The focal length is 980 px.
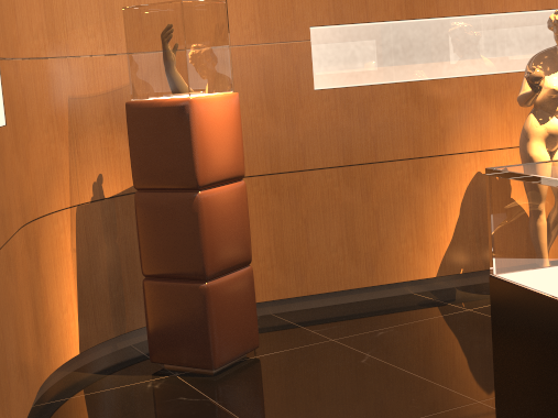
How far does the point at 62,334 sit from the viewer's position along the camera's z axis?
17.4ft

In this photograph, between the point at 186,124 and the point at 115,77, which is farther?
the point at 115,77

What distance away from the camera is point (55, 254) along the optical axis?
17.3 feet

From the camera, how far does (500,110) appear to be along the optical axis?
6.72 m

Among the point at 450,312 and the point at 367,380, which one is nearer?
the point at 367,380

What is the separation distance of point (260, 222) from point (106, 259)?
1100 mm

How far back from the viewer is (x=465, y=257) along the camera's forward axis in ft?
22.2

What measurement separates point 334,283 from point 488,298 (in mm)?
1011

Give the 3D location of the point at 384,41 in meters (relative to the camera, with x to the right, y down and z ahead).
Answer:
(0.69, -1.10, 6.42)

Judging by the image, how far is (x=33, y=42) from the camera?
5.11 metres

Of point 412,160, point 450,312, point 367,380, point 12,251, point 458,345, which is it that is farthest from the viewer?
point 412,160

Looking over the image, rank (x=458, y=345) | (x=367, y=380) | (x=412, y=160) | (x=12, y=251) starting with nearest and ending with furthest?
1. (x=12, y=251)
2. (x=367, y=380)
3. (x=458, y=345)
4. (x=412, y=160)

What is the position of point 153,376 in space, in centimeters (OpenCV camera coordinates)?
(-69, 92, 532)

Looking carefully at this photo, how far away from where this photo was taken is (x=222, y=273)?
208 inches

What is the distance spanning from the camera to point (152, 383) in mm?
5210

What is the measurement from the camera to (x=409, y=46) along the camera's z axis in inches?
255

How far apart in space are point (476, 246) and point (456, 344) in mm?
1428

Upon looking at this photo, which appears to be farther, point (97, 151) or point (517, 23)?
point (517, 23)

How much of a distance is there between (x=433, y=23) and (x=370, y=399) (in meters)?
2.85

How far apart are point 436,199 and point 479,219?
357mm

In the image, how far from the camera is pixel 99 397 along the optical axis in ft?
16.5

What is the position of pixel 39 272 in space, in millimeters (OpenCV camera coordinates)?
(-1251, 330, 5052)

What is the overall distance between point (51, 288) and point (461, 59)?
3.16 meters
